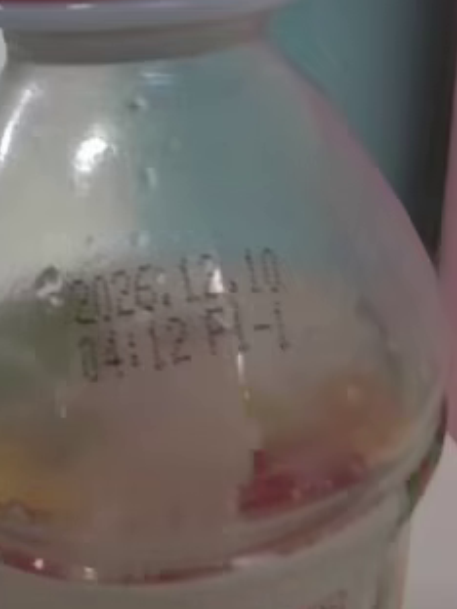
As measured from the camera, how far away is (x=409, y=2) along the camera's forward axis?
0.282 meters

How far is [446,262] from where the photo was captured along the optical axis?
288 millimetres

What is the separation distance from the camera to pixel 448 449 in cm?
29.8

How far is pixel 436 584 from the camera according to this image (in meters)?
0.240

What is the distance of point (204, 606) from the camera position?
75mm

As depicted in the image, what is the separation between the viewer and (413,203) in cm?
33.0

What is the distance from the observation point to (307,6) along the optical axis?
0.903 ft

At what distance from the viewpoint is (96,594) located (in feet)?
0.241

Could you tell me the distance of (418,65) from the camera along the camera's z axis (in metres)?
0.296
